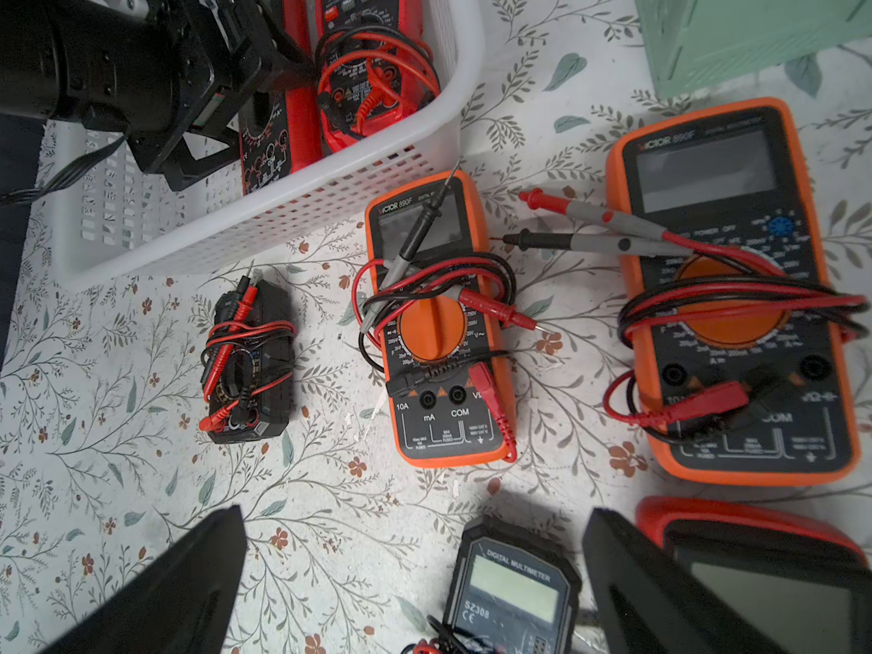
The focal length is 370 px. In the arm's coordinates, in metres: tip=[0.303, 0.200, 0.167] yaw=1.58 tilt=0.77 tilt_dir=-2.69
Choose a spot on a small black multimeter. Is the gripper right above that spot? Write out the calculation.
Small black multimeter: pixel (512, 605)
Where the gripper would land: (510, 463)
Offset right in the image ≈ -0.002 m
Offset up in the image ≈ -0.068 m
Image right, in the arm's axes = (cos(yaw), sin(yaw)) = (cos(1.58), sin(1.58)) = (-0.009, 1.000)
Image up, in the arm's axes = (-sin(yaw), cos(yaw)) = (-1.000, -0.009)
Move = offset right × image right + offset up × image up = -0.002 × (-0.009, 1.000) + (-0.068) × (-1.000, -0.009) = (0.068, -0.001) m
Target = tip + move = (0.303, 0.200) + (0.068, -0.001) = (0.371, 0.199) m
Distance to move = √(0.068² + (-0.001)²) = 0.068 m
Lined up (within 0.02 m)? 0.068 ≥ 0.02, so no
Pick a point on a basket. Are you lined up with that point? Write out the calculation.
Basket: pixel (126, 225)
Where the gripper would land: (510, 463)
Offset right in the image ≈ -0.341 m
Offset up in the image ≈ 0.186 m
Image right, in the arm's axes = (cos(yaw), sin(yaw)) = (cos(1.58), sin(1.58)) = (-0.009, 1.000)
Image up, in the arm's axes = (-sin(yaw), cos(yaw)) = (-1.000, -0.009)
Move = offset right × image right + offset up × image up = -0.341 × (-0.009, 1.000) + 0.186 × (-1.000, -0.009) = (-0.183, -0.343) m
Target = tip + move = (0.303, 0.200) + (-0.183, -0.343) = (0.120, -0.143) m
Distance to move = √((-0.183)² + (-0.343)²) = 0.389 m
Lined up (within 0.02 m)? 0.389 ≥ 0.02, so no
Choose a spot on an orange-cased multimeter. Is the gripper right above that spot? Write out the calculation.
Orange-cased multimeter: pixel (712, 173)
Where the gripper would land: (510, 463)
Offset right in the image ≈ 0.114 m
Offset up in the image ≈ 0.142 m
Image right, in the arm's axes = (cos(yaw), sin(yaw)) = (cos(1.58), sin(1.58)) = (-0.009, 1.000)
Image up, in the arm's axes = (-sin(yaw), cos(yaw)) = (-1.000, -0.009)
Move = offset right × image right + offset up × image up = 0.114 × (-0.009, 1.000) + 0.142 × (-1.000, -0.009) = (-0.143, 0.113) m
Target = tip + move = (0.303, 0.200) + (-0.143, 0.113) = (0.160, 0.313) m
Distance to move = √((-0.143)² + 0.113²) = 0.182 m
Lined up (within 0.02 m)? 0.182 ≥ 0.02, so no
